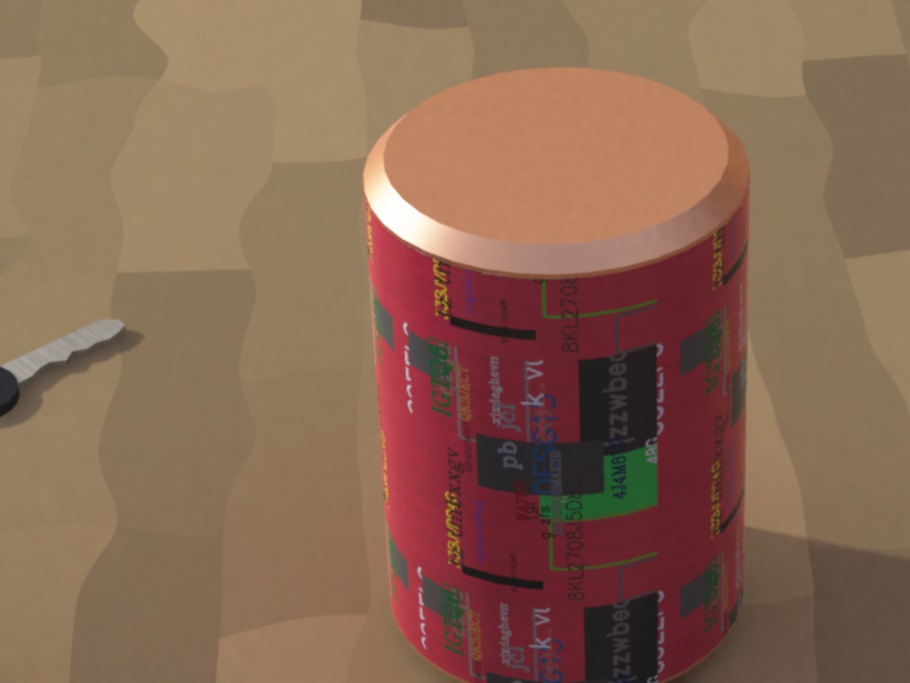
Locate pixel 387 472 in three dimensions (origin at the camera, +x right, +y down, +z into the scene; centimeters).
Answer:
(-1.4, 2.6, 63.1)

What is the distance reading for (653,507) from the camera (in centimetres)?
60.8

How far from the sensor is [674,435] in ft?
1.974

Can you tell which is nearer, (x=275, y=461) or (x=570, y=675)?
(x=570, y=675)

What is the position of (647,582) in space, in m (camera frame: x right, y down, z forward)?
(0.038, 0.047, 0.618)

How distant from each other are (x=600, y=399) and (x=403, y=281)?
0.141ft

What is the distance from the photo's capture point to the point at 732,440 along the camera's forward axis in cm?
62.0

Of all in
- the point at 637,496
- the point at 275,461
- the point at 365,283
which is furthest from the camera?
the point at 365,283

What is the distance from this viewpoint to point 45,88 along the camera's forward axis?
33.70 inches

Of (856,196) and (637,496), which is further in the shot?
(856,196)

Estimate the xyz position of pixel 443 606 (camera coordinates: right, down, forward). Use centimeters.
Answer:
(-0.2, 5.3, 62.9)

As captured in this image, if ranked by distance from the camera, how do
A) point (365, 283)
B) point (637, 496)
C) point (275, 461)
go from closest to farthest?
point (637, 496), point (275, 461), point (365, 283)

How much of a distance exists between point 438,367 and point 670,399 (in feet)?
0.145

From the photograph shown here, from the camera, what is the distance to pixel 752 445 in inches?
27.83

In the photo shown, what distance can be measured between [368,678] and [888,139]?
0.809 feet

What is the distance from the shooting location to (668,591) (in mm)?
622

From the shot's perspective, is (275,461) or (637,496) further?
(275,461)

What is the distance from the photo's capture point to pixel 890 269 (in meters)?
0.765

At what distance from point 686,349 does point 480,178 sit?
5.1 cm

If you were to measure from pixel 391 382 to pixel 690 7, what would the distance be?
29.7 centimetres

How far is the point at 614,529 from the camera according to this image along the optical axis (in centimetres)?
60.8

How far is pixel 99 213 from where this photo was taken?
0.801 meters

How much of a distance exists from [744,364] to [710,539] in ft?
0.117
